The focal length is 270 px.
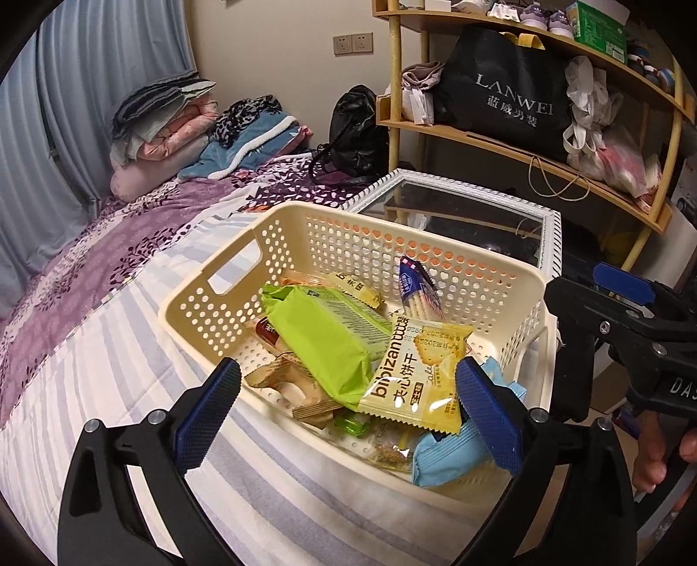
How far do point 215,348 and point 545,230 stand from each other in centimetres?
55.0

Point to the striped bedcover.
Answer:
[109, 375]

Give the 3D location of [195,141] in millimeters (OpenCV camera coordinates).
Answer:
(-730, -700, 1015)

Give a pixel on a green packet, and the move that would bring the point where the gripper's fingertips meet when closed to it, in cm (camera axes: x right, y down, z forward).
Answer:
[325,340], offset (-1.3, 0.1, 4.2)

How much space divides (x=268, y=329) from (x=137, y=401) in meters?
0.202

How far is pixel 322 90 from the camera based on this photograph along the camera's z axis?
898mm

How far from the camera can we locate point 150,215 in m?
0.801

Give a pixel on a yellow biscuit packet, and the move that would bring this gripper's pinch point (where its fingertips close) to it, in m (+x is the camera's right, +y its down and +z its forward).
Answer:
[414,383], offset (0.037, 0.018, 0.003)

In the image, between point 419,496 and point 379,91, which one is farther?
point 379,91

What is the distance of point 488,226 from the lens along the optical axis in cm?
42.9

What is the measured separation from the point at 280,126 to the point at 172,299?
110.7 centimetres

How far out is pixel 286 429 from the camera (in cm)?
12.2

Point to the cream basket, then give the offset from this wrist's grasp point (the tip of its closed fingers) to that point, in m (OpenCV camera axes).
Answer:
(279,244), offset (-0.075, -0.081, 0.167)

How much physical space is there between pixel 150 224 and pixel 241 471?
913mm

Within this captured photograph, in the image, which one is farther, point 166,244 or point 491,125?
point 166,244

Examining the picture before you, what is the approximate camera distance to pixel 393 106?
55.2 centimetres

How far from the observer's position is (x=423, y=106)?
519 mm

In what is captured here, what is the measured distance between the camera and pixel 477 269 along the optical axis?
0.215 meters

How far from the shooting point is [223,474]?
0.177m

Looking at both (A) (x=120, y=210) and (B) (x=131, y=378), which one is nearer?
(B) (x=131, y=378)

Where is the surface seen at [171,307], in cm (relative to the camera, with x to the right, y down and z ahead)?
(-14.8, 1.9, 19.4)
